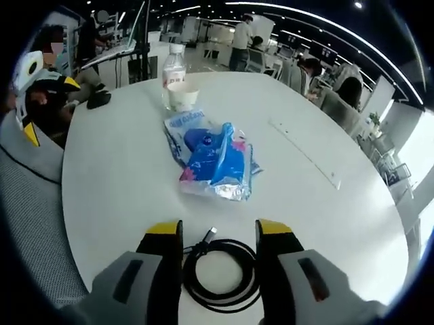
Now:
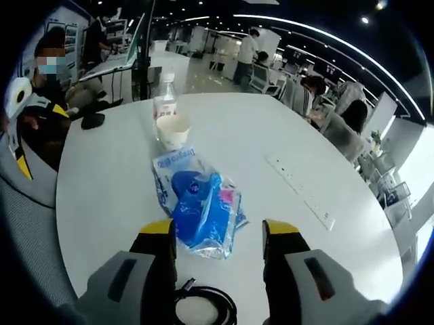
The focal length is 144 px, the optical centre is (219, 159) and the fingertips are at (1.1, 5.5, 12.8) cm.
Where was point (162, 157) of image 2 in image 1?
[173, 118]
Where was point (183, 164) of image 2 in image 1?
[194, 124]
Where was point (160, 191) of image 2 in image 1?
[173, 147]
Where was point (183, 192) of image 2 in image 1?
[196, 145]
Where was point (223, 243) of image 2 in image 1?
[242, 182]
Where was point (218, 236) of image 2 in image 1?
[236, 176]
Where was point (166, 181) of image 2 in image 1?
[179, 138]
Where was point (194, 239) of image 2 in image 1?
[214, 176]
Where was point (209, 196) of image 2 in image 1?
[223, 142]
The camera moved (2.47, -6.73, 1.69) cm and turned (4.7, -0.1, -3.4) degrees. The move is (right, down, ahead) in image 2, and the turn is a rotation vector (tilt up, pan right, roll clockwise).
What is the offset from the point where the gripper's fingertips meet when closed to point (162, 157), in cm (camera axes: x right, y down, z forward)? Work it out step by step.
Same point in image 1: (173, 118)
Lens distortion: too large to triangulate
Estimated depth ≈ 28.5 cm
Right of the camera ≈ -11.9 cm
Down from the camera ≈ -0.5 cm
Offset = (right, down, depth) - fingertips = (-11.9, -0.5, 28.5) - (1.1, 5.5, 12.8) = (-13.0, -6.0, 15.7) cm
Between the fingers? no
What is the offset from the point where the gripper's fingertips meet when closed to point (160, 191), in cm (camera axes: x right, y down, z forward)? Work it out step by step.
Same point in image 1: (173, 147)
Lens distortion: too large to triangulate
Estimated depth ≈ 24.7 cm
Right of the camera ≈ -10.9 cm
Down from the camera ≈ 6.0 cm
Offset = (right, down, depth) - fingertips = (-10.9, 6.0, 24.7) - (1.1, 5.5, 12.8) = (-12.0, 0.5, 11.9) cm
Between the fingers? no
